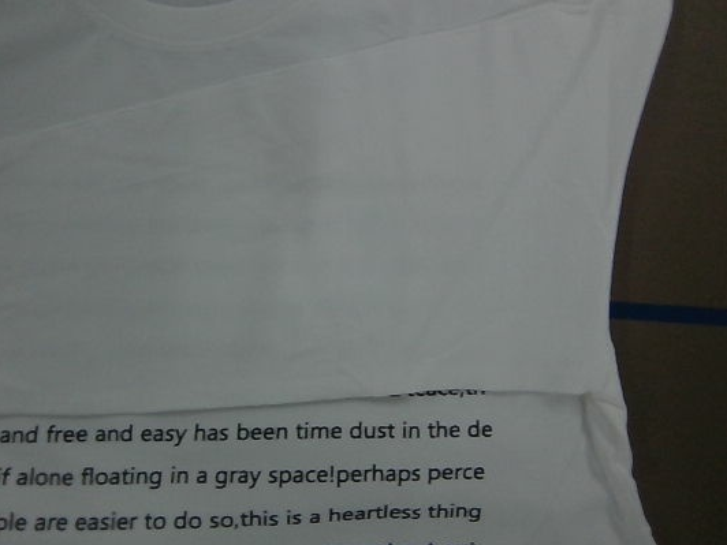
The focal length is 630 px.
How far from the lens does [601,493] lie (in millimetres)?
351

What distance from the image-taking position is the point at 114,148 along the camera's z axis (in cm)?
34.3

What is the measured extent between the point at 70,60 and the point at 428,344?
0.253 meters

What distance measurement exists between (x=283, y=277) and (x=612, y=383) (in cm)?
18.9

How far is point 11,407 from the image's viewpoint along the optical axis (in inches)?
13.21

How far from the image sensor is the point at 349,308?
34.6 cm

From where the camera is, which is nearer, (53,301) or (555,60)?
(53,301)

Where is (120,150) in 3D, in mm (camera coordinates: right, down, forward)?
(-134, -67, 344)

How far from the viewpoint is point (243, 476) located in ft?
1.119

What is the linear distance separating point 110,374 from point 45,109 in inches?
5.92

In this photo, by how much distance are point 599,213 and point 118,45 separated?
28.6 cm

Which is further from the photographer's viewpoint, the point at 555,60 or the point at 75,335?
the point at 555,60

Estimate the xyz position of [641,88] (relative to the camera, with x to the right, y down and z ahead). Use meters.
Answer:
(0.160, -0.106, 0.366)

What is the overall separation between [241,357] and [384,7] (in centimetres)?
21.1

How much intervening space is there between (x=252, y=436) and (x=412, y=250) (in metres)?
0.134

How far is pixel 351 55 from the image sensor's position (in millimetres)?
353

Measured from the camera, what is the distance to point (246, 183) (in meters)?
0.347

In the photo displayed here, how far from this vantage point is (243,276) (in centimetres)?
34.5

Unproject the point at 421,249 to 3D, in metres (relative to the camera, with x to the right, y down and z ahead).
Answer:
(0.032, -0.013, 0.350)

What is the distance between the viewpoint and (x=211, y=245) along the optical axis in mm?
344
